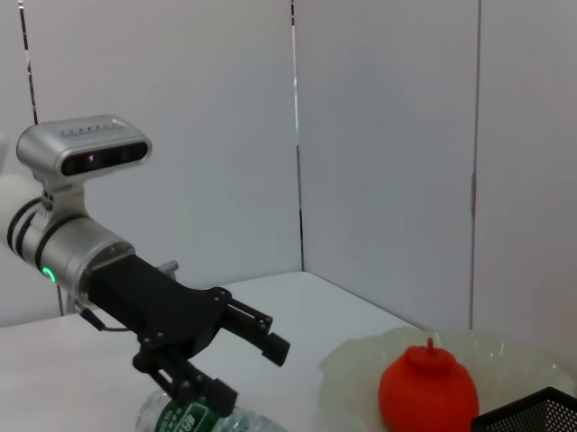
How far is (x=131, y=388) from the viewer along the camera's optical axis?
59.2cm

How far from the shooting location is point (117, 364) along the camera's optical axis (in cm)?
65.0

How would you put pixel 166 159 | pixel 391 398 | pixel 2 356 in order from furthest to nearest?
pixel 166 159
pixel 2 356
pixel 391 398

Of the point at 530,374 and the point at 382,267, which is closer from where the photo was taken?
the point at 530,374

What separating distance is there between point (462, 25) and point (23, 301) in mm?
700

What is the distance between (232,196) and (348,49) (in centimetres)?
30.5

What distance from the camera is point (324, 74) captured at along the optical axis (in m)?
0.837

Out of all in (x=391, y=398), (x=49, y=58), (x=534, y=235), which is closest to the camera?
(x=391, y=398)

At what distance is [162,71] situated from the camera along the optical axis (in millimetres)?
828

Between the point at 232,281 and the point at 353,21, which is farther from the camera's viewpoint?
the point at 232,281

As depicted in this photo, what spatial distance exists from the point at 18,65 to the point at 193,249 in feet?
1.200

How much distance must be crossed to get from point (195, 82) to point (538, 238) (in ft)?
1.820

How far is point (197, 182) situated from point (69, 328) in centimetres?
28.7

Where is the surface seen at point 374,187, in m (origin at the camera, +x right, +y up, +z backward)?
(0.111, 0.041, -0.759)

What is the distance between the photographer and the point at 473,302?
2.029ft

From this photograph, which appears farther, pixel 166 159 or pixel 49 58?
pixel 166 159

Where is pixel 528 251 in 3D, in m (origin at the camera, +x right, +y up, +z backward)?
(0.230, -0.034, -0.540)

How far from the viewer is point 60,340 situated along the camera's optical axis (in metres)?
0.726

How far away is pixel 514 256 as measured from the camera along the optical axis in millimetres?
558

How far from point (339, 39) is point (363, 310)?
0.392 meters

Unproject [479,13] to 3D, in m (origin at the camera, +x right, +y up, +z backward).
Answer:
(0.186, 0.206, -0.556)

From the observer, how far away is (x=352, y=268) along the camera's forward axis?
0.843 metres

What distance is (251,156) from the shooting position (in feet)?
2.993
